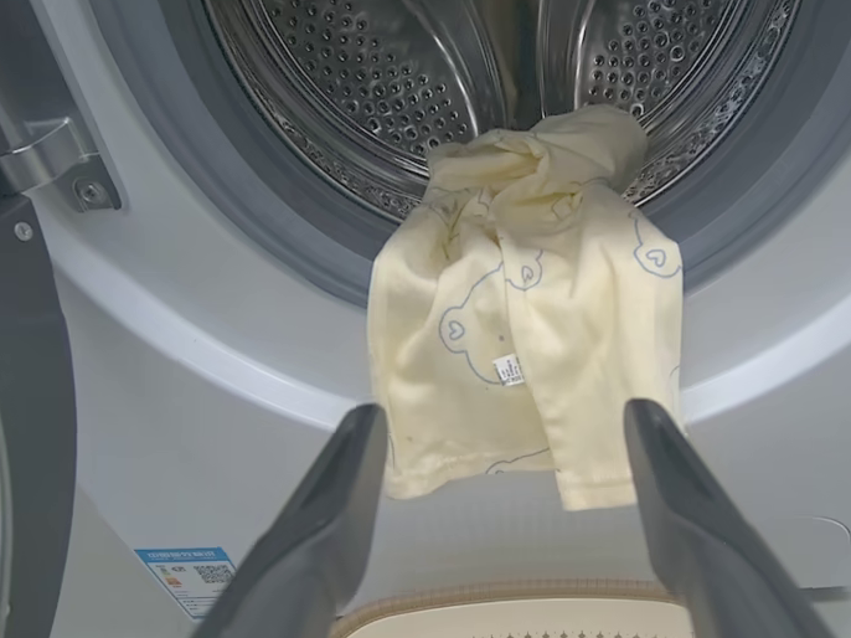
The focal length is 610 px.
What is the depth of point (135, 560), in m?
0.47
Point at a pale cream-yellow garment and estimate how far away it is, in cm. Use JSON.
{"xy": [526, 313], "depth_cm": 28.5}
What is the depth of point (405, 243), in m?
0.29
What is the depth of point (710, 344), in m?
0.33
